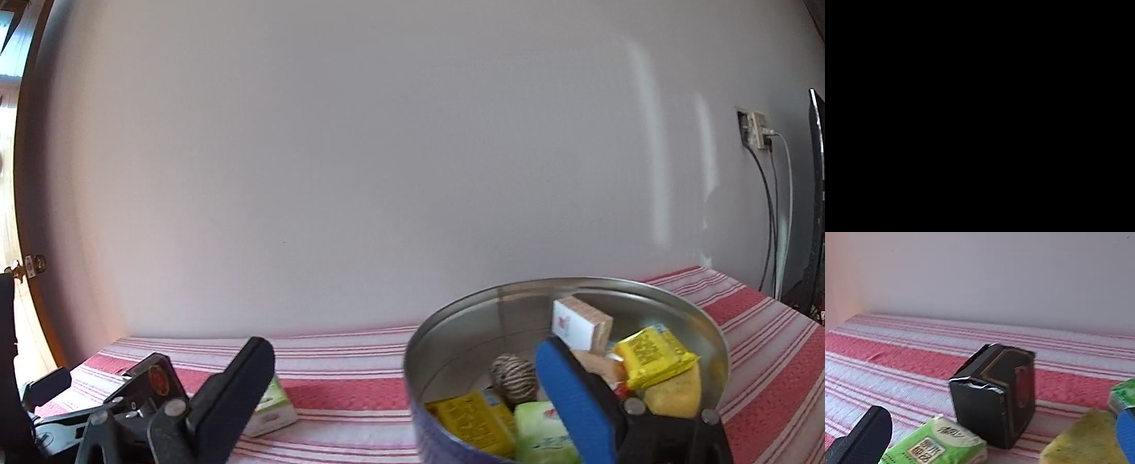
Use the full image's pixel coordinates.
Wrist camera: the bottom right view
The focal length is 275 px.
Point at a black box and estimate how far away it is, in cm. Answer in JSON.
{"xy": [996, 398], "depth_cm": 18.1}
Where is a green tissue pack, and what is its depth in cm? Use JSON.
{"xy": [933, 462], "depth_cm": 16.2}
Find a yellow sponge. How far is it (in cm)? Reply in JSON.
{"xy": [1083, 458], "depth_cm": 16.2}
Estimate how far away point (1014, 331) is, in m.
0.396
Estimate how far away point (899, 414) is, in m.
0.243
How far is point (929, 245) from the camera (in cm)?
40.8
